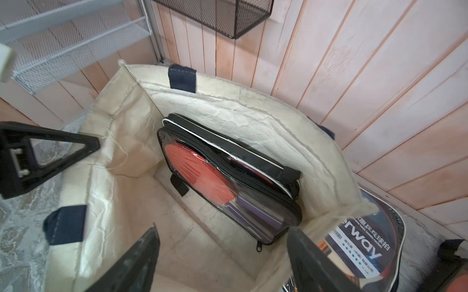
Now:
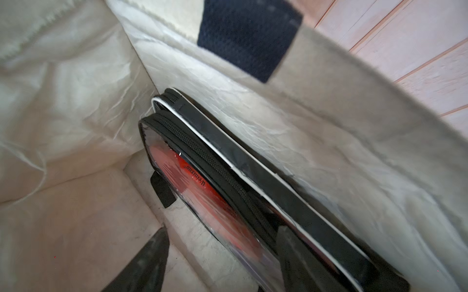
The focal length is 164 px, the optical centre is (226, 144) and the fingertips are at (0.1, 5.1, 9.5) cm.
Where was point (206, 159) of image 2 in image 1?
[196, 141]
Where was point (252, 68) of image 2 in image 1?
[189, 90]
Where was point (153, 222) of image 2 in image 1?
[175, 204]
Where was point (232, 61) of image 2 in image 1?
[183, 89]
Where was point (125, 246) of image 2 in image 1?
[158, 219]
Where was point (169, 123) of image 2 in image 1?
[172, 128]
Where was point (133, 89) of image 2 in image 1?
[153, 118]
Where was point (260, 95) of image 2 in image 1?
[200, 99]
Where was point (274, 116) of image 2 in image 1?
[210, 106]
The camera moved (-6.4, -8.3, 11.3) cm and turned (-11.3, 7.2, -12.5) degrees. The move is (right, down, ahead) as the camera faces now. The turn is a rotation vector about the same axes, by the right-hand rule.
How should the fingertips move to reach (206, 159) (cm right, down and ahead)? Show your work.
Match in image 1: (196, 141)
Lens distortion: small
Corrected for the turn = (196, 141) rotated by (11.3, -7.2, 12.5) degrees = (178, 98)
Parallax in y = 98 - 159 = -61 px
Pixels from centre = 98 - 144 = -46 px
Depth = (focal length · move down - pixels from centre · move ahead) / parallax = (164 · (-8.3) - (-46) · 11.3) / (-61) = (-1361.2 - (-519.8)) / (-61) = -841.4 / (-61) = 13.8 cm
Right of the camera = (x - centre x) · depth / focal length = (206 - 226) · 13.8 / 164 = -1.7 cm
Down from the camera = (y - centre y) · depth / focal length = (159 - 144) · 13.8 / 164 = 1.3 cm
Offset = (right, down, depth) - fingertips = (-1.7, 1.3, 13.8) - (0.1, 5.1, 9.5) = (-1.8, -3.8, 4.3) cm
Would the fingertips close on that exact spot? no
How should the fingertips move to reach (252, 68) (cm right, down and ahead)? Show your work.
Match in image 1: (189, 90)
Lens distortion: small
Corrected for the turn = (189, 90) rotated by (11.3, -7.2, 12.5) degrees = (180, 38)
Parallax in x = 180 - 252 = -72 px
Pixels from centre = 180 - 226 = -46 px
Depth = (focal length · move right - pixels from centre · move ahead) / parallax = (164 · (-6.4) - (-46) · 11.3) / (-72) = (-1049.6 - (-519.8)) / (-72) = -529.8 / (-72) = 7.4 cm
Right of the camera ≈ 1.1 cm
Down from the camera ≈ -3.2 cm
Offset = (right, down, depth) - fingertips = (1.1, -3.2, 7.4) - (0.1, 5.1, 9.5) = (1.0, -8.3, -2.1) cm
Would the fingertips close on that exact spot? no
